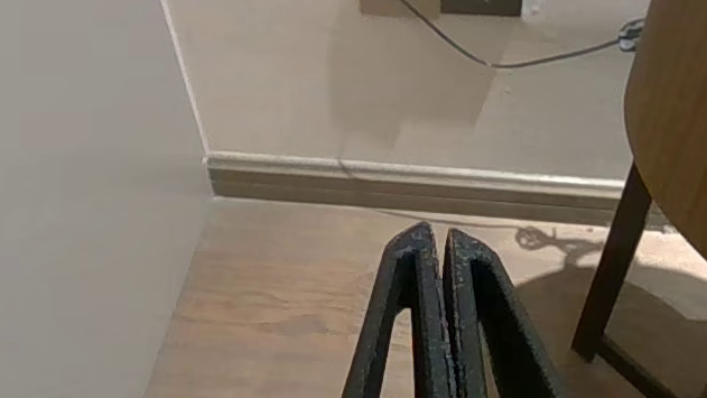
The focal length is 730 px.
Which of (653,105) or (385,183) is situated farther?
(385,183)

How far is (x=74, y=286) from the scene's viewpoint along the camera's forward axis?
69.7 centimetres

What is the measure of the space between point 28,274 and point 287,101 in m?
0.395

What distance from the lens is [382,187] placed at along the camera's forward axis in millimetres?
1001

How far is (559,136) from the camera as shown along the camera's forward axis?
90.0 cm

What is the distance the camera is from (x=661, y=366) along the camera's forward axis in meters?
0.865

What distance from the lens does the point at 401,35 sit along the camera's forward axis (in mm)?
823

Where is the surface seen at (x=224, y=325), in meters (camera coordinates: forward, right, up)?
(0.918, -0.163, -0.161)

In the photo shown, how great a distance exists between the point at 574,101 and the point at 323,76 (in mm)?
295

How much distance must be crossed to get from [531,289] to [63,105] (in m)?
0.597

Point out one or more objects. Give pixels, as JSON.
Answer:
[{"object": "thin cable", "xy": [470, 55]}]

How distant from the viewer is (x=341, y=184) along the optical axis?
1007mm

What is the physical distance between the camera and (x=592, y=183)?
949mm

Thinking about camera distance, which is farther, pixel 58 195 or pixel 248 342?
pixel 248 342

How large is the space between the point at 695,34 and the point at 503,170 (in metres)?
0.569

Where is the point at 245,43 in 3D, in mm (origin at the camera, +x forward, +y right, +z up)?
(861, -123, 176)

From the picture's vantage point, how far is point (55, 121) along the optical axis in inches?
25.73
